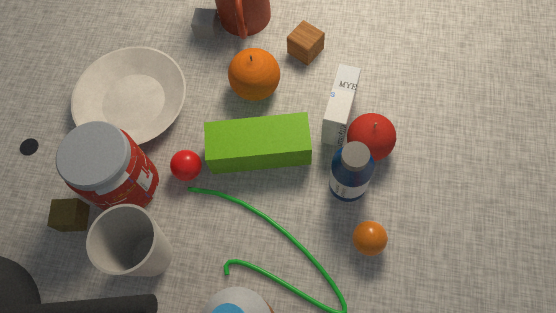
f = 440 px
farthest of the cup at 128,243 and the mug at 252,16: the mug
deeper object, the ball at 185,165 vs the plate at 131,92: the plate
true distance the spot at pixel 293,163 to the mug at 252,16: 220 mm
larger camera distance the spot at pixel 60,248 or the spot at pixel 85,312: the spot at pixel 60,248
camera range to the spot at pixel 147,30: 664 mm
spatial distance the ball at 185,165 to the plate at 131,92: 163 mm
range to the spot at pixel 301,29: 604 mm
